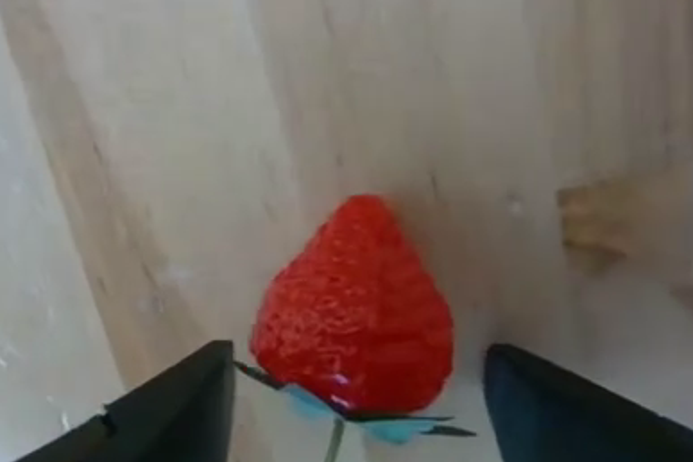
**Question:** Could you tell me the side and height adjustment to line the gripper up with the strawberry? Tell me briefly.
**Answer:** About 0.4 cm left and 1.2 cm up.

